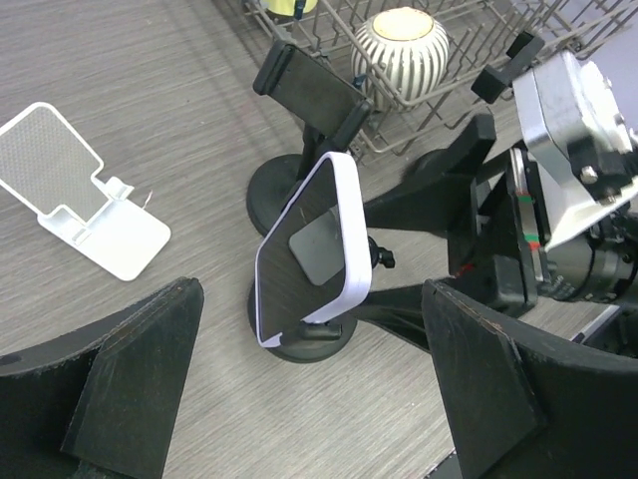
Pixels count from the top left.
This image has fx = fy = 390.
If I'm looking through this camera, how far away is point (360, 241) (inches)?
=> 6.5 inches
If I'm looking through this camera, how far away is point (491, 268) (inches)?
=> 6.8 inches
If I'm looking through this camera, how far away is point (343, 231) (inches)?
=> 6.6 inches
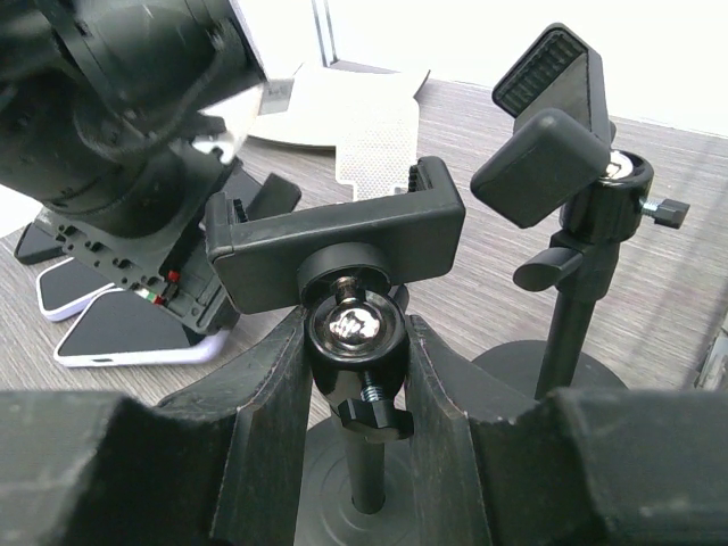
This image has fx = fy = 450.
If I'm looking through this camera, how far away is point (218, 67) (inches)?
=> 5.9 inches
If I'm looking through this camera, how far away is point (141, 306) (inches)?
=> 14.5 inches
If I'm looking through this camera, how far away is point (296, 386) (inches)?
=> 4.3 inches
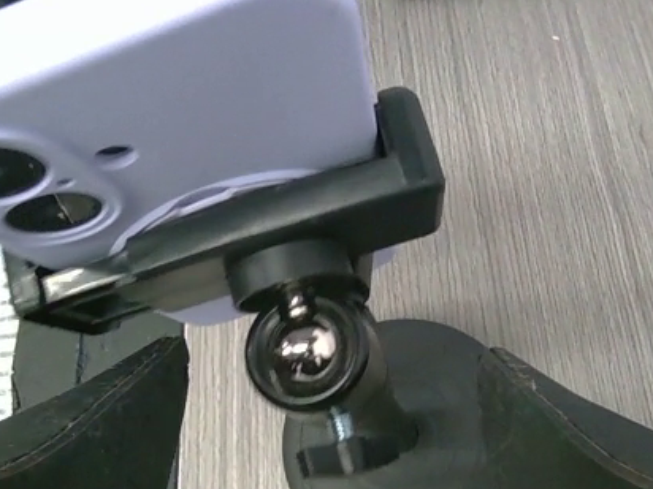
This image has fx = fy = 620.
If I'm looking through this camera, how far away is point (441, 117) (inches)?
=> 13.6 inches
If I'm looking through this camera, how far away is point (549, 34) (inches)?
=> 13.8 inches
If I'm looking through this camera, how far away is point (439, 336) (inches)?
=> 11.4 inches
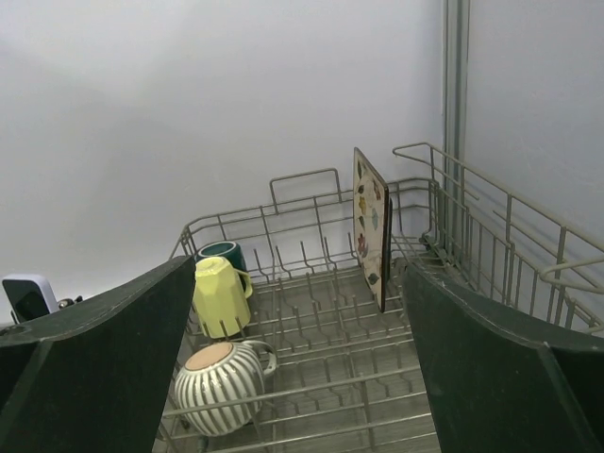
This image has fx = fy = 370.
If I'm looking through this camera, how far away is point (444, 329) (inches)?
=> 4.1 inches
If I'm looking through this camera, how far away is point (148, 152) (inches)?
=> 26.8 inches
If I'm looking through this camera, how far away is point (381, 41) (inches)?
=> 24.2 inches
